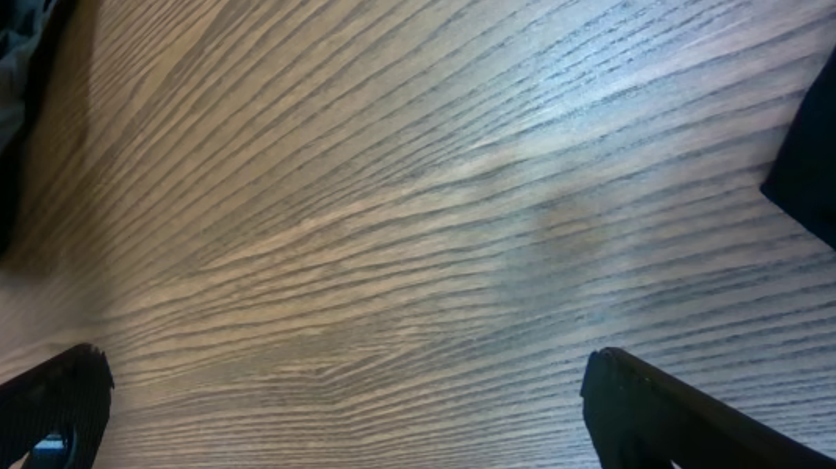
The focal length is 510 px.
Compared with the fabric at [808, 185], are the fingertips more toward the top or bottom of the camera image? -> Bottom
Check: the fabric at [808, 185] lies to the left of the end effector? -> Nope
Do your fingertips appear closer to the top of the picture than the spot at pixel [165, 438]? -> Yep
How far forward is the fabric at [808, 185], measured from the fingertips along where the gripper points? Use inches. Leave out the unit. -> 2.5
